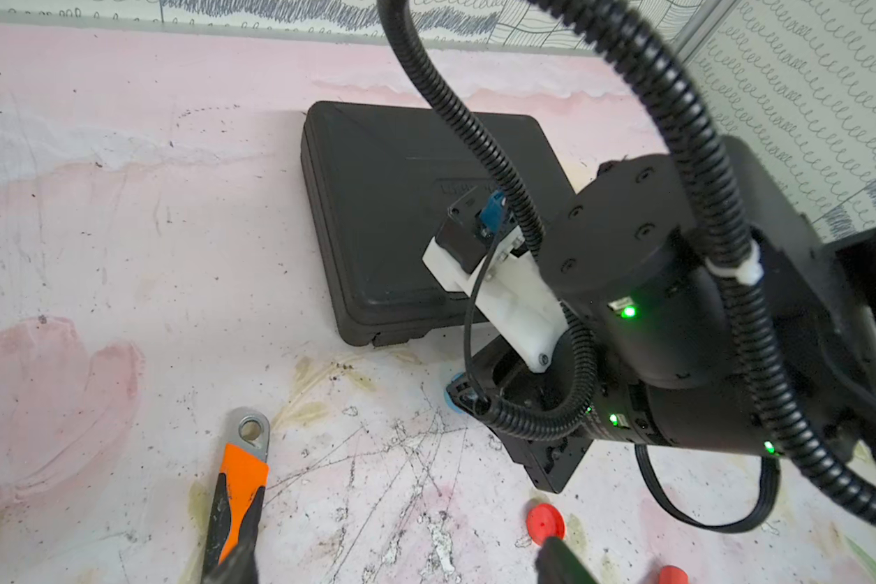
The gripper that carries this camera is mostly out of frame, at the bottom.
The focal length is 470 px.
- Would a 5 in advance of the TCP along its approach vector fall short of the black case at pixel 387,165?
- yes
